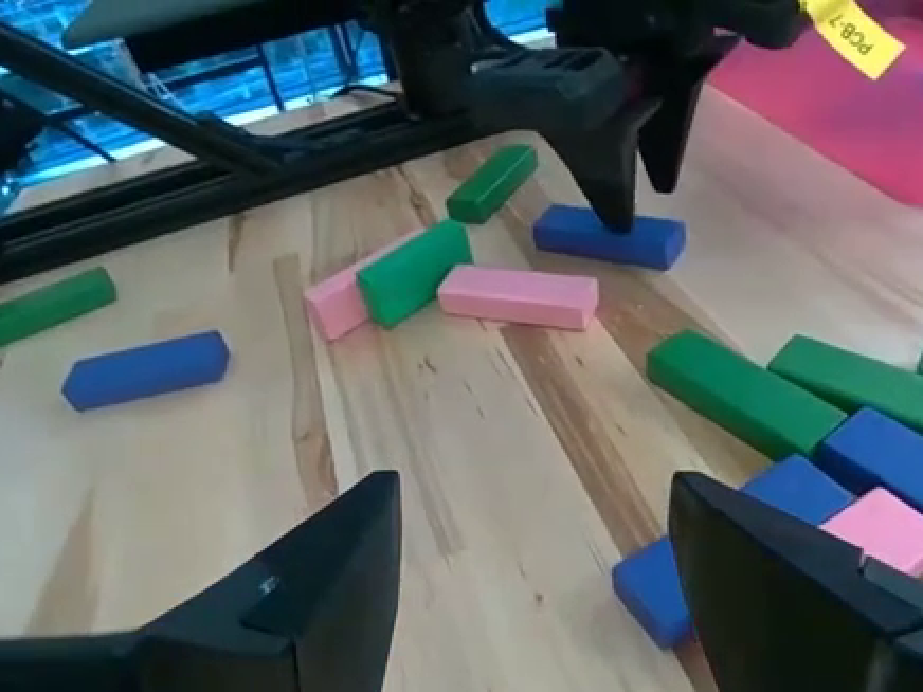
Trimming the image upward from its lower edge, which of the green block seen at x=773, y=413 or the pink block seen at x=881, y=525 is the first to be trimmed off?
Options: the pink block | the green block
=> the pink block
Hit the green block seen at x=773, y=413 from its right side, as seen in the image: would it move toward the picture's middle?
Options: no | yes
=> yes
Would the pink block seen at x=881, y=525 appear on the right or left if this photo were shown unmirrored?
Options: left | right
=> right
